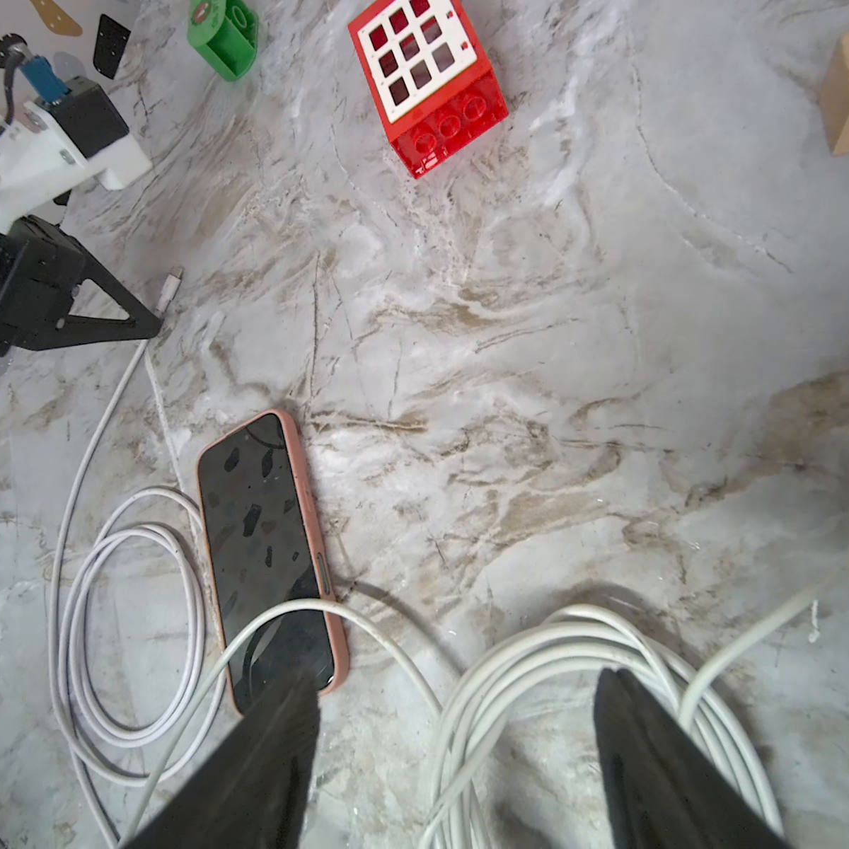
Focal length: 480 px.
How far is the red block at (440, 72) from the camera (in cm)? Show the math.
Physical size ≈ 6.4 cm
Edge pixels: (374, 98), (486, 55)
Apparent size = sqrt((486 - 374)^2 + (98 - 55)^2) = 120 px
Distance from the camera = focal length * physical size / apparent size = 480 * 6.4 / 120 = 25.6 cm
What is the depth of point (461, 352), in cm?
25.2
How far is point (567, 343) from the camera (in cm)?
23.1
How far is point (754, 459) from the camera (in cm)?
19.2
